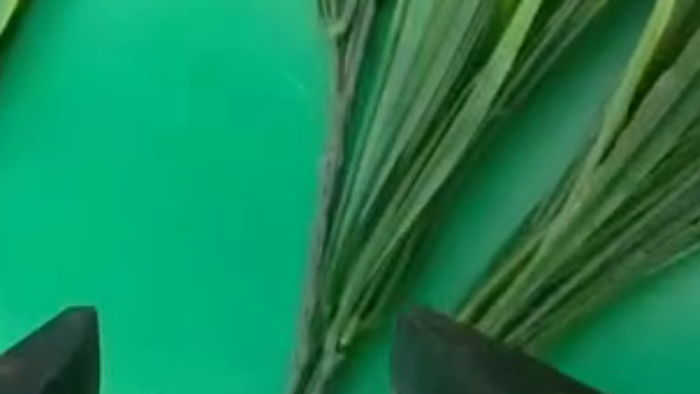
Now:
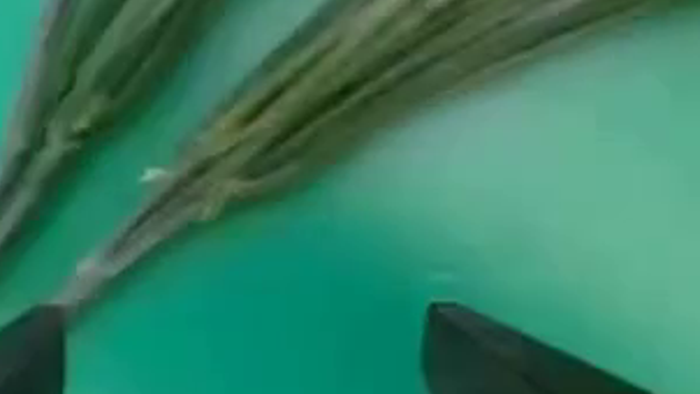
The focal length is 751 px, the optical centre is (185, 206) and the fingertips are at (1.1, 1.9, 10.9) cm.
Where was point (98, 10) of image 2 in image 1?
[349, 248]
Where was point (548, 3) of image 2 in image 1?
out of view
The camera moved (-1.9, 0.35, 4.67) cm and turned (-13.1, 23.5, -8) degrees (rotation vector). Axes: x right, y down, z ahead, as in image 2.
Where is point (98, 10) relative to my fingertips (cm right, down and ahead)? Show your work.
Match in image 1: (349, 248)
Lens distortion: small
With the camera's turn undone = (349, 248) rotated by (13.1, -23.5, 8) degrees = (41, 74)
Shift in y = 74 − 10 = 64 px
Pixels from centre = 74 − 206 = -132 px
Depth = (focal length × move down − pixels from centre × move ahead) ÷ shift = (751 × 0.35 − (-132) × 4.67) ÷ 64 = (262.85 − (-616.44)) ÷ 64 = 879.29 ÷ 64 = 13.7 cm
Right of the camera = (x − centre x) × depth ÷ focal length = (98 − 185) × 13.7 ÷ 751 = -1.6 cm
Down from the camera = (y − centre y) × depth ÷ focal length = (10 − 206) × 13.7 ÷ 751 = -3.6 cm
Offset = (right, down, depth) − fingertips = (-1.6, -3.6, 13.7) − (1.1, 1.9, 10.9) = (-2.7, -5.5, 2.8) cm
Between the fingers? no
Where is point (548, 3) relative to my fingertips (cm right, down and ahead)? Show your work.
Match in image 1: out of view, so can't triangulate
Estimated depth ≈ 12.1 cm
Right of the camera = (x − centre x) × depth ÷ focal length = (548 − 185) × 12.1 ÷ 751 = 5.8 cm
Down from the camera = (y − centre y) × depth ÷ focal length = (3 − 206) × 12.1 ÷ 751 = -3.3 cm
Offset = (right, down, depth) − fingertips = (5.8, -3.3, 12.1) − (1.1, 1.9, 10.9) = (4.7, -5.2, 1.2) cm
Between the fingers? no
